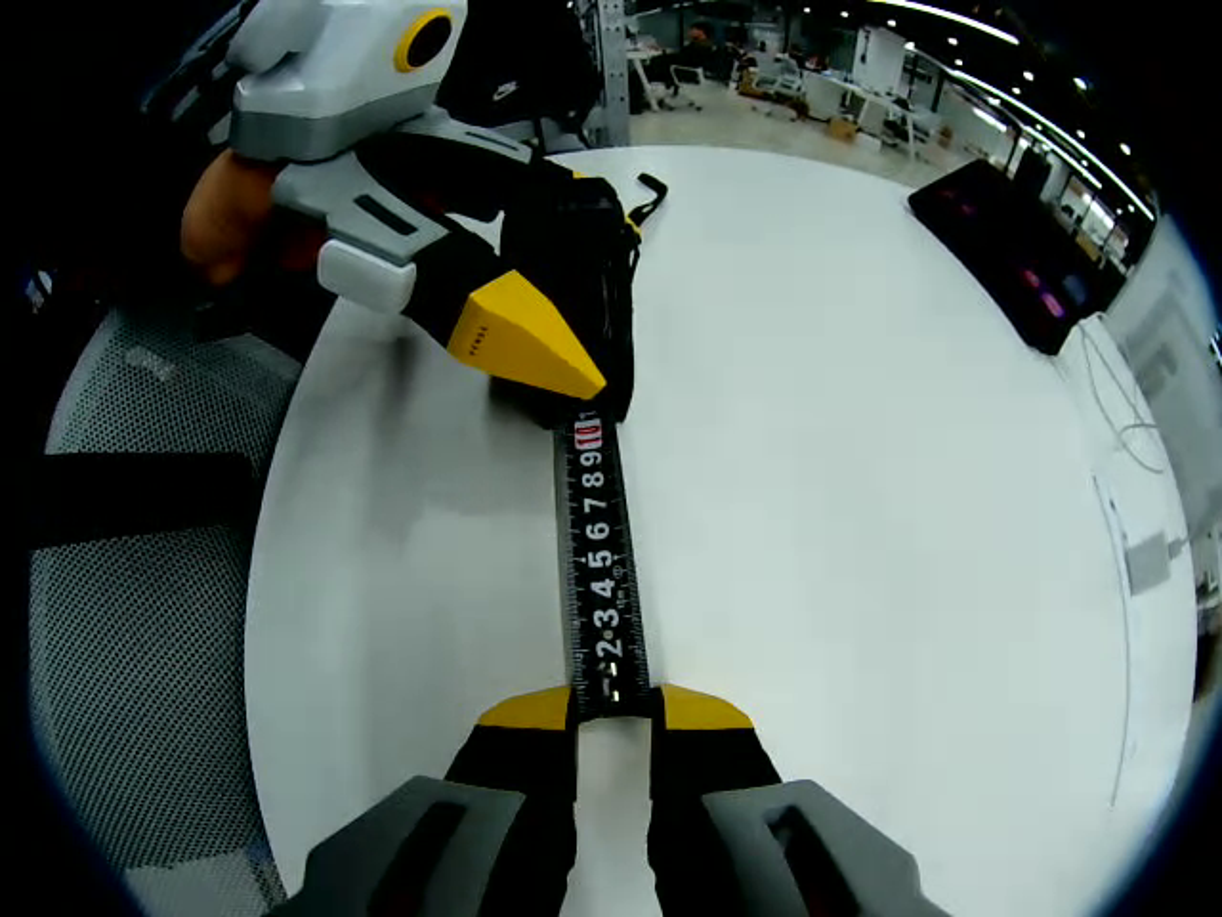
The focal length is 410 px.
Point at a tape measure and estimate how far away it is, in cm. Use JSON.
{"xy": [608, 663], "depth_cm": 10.8}
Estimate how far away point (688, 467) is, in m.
0.160
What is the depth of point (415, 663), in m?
0.133
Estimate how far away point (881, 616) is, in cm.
12.9
